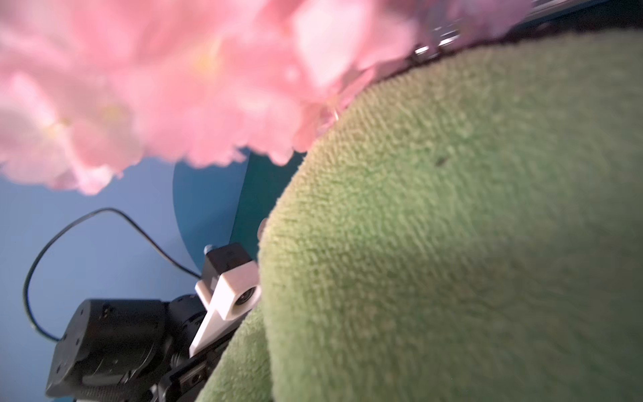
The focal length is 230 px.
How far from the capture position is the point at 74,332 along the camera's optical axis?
0.195m

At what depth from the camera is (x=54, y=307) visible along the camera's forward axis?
532mm

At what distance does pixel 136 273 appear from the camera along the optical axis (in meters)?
0.644

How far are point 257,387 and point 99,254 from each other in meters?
0.756

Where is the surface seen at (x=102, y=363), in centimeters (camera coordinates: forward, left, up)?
(19.1, 18.5, -13.4)

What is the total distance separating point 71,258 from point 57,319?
0.442 ft

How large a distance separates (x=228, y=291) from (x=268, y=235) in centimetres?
10.9

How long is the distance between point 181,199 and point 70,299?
1.077ft

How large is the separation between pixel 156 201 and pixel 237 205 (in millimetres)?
250

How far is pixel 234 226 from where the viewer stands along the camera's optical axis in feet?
2.660

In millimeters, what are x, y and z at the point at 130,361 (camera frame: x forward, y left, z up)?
(205, 174, -142)

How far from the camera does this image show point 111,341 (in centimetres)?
19.5

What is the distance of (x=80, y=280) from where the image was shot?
1.843ft

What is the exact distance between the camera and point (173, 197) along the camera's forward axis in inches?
27.85

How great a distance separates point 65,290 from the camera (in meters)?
0.543

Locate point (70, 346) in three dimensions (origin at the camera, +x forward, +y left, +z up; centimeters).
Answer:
(19.0, 21.1, -12.0)

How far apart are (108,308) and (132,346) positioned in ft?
0.136

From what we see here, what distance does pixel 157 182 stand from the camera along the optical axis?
0.674 metres
